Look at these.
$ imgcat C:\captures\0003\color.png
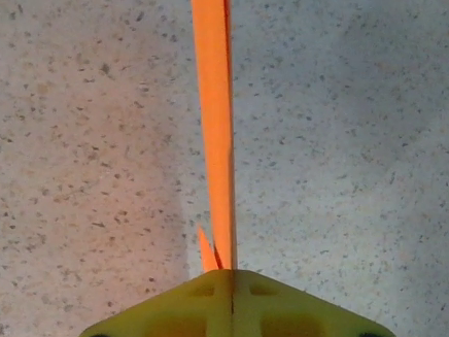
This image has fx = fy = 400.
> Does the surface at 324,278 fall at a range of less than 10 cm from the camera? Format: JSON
{"estimate": false}
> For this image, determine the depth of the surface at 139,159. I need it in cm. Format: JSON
{"estimate_cm": 18.5}
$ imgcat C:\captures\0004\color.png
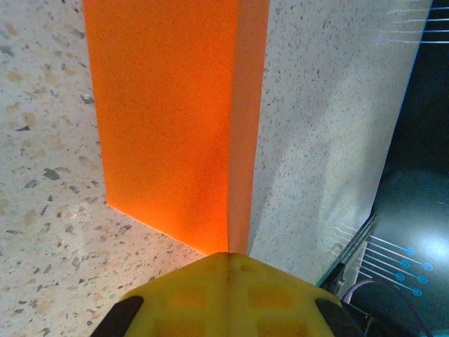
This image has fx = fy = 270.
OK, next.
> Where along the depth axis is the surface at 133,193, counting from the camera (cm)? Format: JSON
{"estimate_cm": 9.7}
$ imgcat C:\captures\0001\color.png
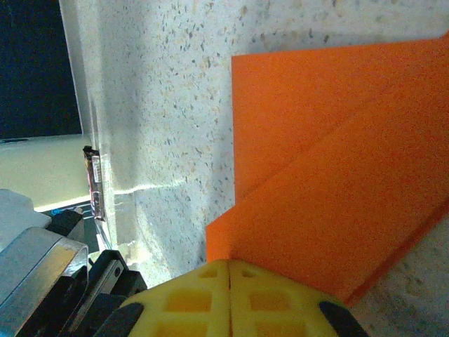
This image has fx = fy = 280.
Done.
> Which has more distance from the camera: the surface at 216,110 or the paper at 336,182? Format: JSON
{"estimate": "surface at 216,110"}
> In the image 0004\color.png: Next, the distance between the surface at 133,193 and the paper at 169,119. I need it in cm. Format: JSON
{"estimate_cm": 3.2}
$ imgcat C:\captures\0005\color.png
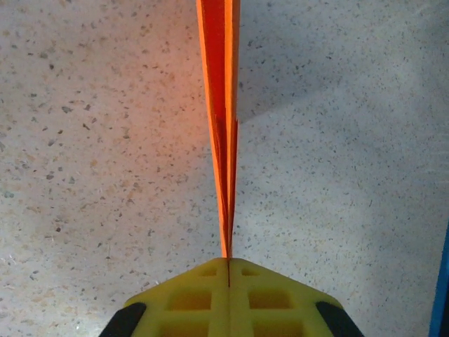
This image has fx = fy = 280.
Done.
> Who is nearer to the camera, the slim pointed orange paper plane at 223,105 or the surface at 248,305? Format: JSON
{"estimate": "surface at 248,305"}
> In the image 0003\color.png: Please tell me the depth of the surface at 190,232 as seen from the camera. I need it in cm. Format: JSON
{"estimate_cm": 20.2}
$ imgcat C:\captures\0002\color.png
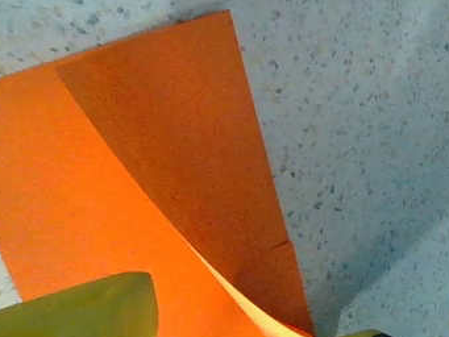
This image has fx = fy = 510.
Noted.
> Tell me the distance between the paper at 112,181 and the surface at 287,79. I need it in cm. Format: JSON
{"estimate_cm": 7.8}
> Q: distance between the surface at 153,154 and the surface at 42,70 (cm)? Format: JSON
{"estimate_cm": 4.4}
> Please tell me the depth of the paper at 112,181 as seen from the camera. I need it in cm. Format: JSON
{"estimate_cm": 17.5}
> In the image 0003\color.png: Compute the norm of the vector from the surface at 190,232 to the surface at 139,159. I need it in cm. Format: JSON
{"estimate_cm": 4.5}
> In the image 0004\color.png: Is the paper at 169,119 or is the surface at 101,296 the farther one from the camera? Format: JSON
{"estimate": "surface at 101,296"}
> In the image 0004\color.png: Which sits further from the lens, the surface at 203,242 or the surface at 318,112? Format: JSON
{"estimate": "surface at 318,112"}
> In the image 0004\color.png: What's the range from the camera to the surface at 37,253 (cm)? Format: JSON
{"estimate_cm": 9.0}
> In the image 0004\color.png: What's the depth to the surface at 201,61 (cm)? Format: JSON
{"estimate_cm": 7.3}
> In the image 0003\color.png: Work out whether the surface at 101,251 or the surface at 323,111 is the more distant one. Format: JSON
{"estimate": "surface at 323,111"}
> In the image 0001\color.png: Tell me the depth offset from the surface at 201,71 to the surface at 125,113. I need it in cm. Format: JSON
{"estimate_cm": 12.8}
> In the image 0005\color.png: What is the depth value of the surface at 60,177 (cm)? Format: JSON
{"estimate_cm": 13.9}
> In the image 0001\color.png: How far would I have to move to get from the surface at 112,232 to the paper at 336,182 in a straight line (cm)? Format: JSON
{"estimate_cm": 49.9}
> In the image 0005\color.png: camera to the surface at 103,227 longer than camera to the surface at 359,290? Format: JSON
{"estimate": false}
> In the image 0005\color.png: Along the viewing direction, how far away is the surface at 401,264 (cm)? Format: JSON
{"estimate_cm": 32.7}
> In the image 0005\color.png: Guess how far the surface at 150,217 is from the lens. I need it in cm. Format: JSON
{"estimate_cm": 16.4}
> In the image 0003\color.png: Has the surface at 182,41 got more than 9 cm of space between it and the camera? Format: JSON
{"estimate": true}
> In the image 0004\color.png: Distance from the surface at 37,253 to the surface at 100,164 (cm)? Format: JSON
{"estimate_cm": 3.5}
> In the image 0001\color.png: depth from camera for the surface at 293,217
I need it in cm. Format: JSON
{"estimate_cm": 7.1}
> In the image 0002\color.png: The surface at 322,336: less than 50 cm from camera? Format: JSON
{"estimate": true}
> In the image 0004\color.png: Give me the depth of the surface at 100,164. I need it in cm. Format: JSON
{"estimate_cm": 9.8}
